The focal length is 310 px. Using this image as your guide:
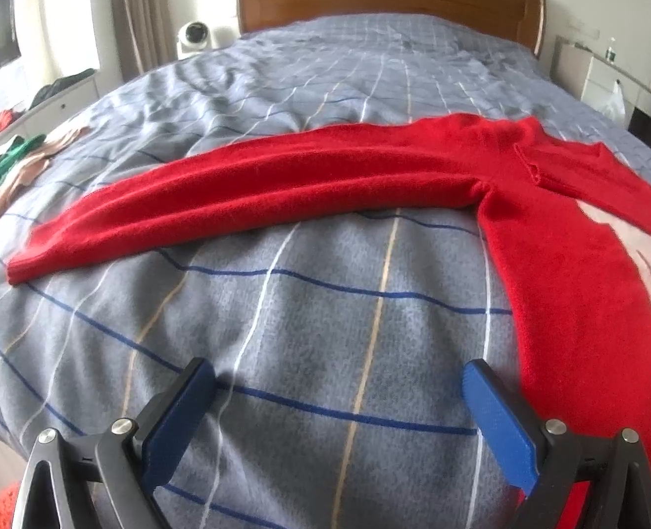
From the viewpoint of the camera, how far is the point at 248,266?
0.437 ft

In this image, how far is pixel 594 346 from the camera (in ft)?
0.294

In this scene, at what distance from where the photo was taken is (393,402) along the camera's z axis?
9.3 cm

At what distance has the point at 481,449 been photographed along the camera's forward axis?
79mm

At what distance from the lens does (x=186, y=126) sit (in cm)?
27.7

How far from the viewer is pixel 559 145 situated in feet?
0.815

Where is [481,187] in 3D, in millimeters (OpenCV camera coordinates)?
(87, -44, 152)

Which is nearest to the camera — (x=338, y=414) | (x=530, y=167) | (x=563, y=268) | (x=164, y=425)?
(x=164, y=425)

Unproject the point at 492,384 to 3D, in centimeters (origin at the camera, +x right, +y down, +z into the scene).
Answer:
(5.1, 3.7, 7.9)

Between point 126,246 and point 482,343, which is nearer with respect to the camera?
point 482,343

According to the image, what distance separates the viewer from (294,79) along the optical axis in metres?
0.400

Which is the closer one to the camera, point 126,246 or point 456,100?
point 126,246

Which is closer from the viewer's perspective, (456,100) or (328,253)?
(328,253)

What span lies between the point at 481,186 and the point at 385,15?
1434 mm

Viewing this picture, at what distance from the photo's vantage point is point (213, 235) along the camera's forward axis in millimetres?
145

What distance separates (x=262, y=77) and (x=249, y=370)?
1.543ft

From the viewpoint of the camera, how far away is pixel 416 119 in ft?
0.879

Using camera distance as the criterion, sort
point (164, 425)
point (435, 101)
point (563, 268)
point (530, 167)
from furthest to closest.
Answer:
point (435, 101)
point (530, 167)
point (563, 268)
point (164, 425)

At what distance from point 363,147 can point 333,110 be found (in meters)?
0.125

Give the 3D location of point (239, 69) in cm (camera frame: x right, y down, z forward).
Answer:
(-17.5, -38.9, 50.3)

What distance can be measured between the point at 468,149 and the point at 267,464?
0.771ft

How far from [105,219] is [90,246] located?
1.9cm

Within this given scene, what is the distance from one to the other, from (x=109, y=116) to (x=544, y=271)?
23.17 inches
